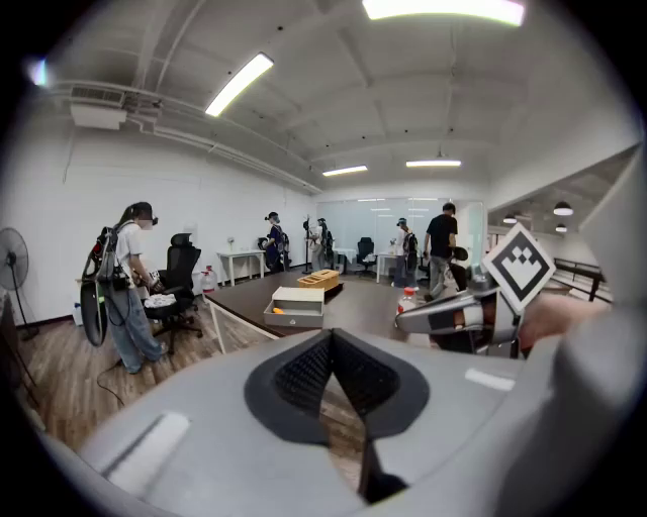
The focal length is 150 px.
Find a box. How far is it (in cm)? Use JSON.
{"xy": [325, 279], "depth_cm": 95.9}
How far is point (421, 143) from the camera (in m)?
2.726
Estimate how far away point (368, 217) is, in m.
4.262
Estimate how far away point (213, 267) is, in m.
2.673
